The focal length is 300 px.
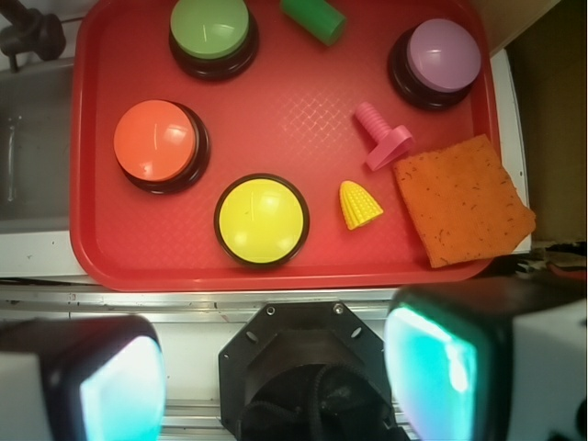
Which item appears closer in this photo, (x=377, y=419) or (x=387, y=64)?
(x=377, y=419)

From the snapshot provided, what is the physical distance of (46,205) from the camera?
29.8cm

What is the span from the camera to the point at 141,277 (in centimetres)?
27.7

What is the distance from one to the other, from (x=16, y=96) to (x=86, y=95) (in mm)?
102

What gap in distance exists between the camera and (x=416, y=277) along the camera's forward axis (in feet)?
0.89

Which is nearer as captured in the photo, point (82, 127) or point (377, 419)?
point (377, 419)

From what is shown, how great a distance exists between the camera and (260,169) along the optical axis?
0.29 metres

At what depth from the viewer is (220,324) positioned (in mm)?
287

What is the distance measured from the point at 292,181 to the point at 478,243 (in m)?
0.17

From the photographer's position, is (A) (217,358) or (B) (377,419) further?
(A) (217,358)

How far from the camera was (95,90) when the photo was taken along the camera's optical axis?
0.29m

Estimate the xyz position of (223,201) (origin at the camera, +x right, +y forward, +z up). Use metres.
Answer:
(-0.047, 0.259, 0.020)

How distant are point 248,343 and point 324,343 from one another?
7.1 centimetres

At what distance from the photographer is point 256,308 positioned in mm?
281

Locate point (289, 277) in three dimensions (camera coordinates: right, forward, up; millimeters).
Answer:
(10, 275, -48)

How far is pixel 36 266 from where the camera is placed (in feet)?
0.96

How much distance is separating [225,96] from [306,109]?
3.11 inches

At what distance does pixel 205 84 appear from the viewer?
0.29 meters

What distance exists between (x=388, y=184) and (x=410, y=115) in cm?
7.3

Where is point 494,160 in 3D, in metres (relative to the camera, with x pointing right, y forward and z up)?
(0.201, 0.271, 0.060)

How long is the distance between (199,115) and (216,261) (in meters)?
0.14
